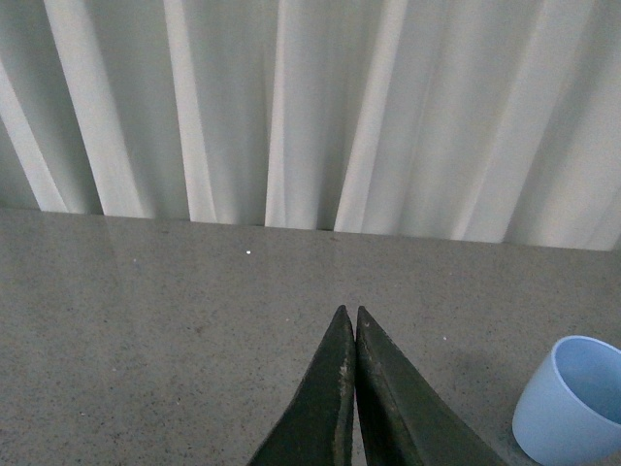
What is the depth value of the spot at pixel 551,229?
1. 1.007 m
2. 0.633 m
2
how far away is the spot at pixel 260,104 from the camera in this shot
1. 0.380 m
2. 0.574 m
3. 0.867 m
2
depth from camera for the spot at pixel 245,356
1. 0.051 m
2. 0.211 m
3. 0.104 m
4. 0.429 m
4
